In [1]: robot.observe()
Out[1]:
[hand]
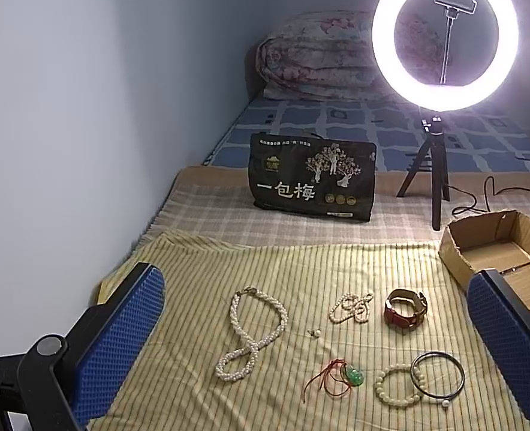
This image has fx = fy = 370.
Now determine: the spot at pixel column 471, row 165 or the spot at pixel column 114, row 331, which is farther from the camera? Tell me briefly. That would be the spot at pixel column 471, row 165.
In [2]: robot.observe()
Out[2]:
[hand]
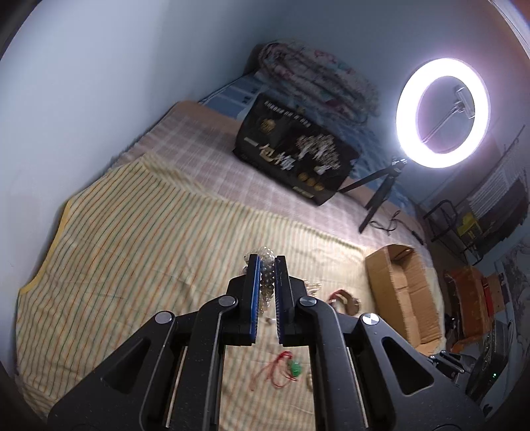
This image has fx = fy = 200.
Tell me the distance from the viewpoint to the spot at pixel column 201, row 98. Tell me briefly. I'd say 589 millimetres.
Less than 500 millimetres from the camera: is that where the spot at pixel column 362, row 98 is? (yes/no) no
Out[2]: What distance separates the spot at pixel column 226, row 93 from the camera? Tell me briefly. Approximately 677 millimetres.
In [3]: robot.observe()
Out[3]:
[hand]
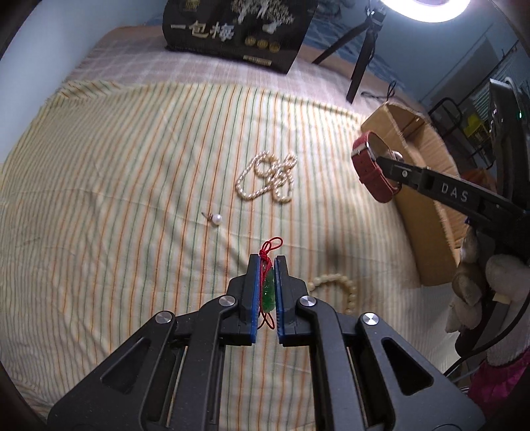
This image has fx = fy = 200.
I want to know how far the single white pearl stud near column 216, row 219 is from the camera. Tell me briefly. Estimated at 165 millimetres.
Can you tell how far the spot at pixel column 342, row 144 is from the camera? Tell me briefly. I'd say 249 millimetres.
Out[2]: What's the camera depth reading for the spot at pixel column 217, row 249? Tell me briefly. 277 millimetres or so.
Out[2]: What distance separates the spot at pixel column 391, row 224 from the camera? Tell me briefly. I'd estimate 555 millimetres.
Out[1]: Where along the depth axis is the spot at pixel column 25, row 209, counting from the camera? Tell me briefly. Approximately 387 millimetres.
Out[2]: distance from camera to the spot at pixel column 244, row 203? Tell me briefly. Roughly 354 millimetres from the viewpoint.
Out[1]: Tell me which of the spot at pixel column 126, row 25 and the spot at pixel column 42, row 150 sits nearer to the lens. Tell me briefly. The spot at pixel column 42, row 150 is closer.
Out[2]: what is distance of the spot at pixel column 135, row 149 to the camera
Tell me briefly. The camera is 311 millimetres from the spot at pixel column 135, row 149.
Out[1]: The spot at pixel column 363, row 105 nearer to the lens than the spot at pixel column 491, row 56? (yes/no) no
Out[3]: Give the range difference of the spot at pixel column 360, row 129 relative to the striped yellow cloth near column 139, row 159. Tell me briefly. 109 millimetres behind.
